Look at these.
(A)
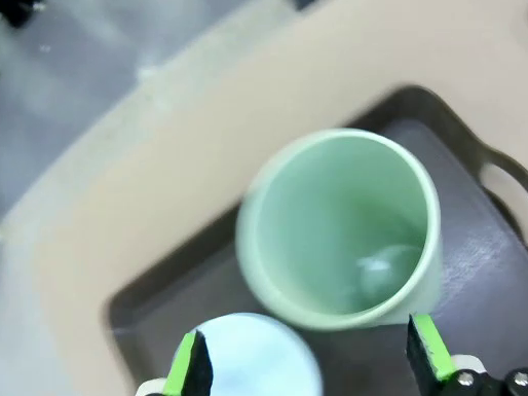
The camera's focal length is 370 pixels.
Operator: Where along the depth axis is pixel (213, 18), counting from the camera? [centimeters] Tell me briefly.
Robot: Close to 149 cm.
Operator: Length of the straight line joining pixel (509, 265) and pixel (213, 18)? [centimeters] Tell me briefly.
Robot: It comes to 153 cm.
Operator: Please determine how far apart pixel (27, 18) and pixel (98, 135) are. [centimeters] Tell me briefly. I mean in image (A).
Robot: Roughly 131 cm.
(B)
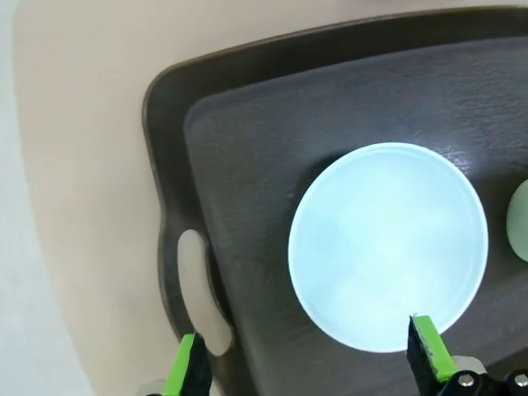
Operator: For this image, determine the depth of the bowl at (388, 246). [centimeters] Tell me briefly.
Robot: It's about 23 cm away.
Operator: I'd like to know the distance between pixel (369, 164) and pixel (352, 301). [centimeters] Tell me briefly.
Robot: About 9 cm.
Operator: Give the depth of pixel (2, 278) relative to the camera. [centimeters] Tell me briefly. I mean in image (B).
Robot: Pixel (2, 278) sits about 23 cm away.
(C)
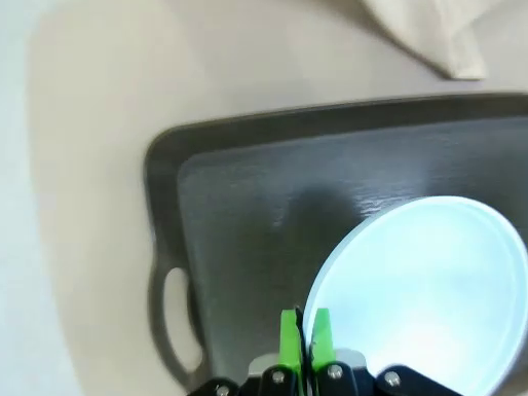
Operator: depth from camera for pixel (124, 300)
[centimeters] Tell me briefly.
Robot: Somewhere near 27 cm.
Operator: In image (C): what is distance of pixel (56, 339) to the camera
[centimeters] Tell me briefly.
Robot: Somewhere near 26 cm.
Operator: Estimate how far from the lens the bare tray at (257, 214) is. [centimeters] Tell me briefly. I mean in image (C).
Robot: It's roughly 27 cm from the lens.
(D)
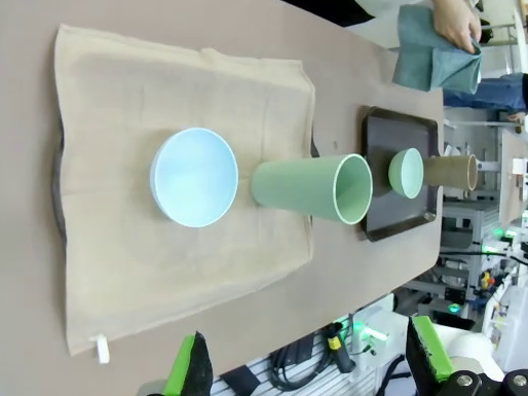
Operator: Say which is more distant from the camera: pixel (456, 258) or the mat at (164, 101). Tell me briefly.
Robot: Pixel (456, 258) is further away.
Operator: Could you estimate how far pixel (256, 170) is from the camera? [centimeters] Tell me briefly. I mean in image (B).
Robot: It's 24 cm away.
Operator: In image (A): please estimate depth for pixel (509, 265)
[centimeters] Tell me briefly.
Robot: Maybe 28 cm.
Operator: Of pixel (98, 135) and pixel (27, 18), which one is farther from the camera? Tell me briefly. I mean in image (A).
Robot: That would be pixel (27, 18).
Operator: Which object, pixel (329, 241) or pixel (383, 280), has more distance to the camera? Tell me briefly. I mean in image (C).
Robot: Pixel (329, 241) is the farther one.
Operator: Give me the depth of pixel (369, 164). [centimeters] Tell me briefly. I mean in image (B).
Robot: Roughly 22 cm.
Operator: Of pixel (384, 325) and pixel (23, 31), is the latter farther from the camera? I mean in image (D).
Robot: No.
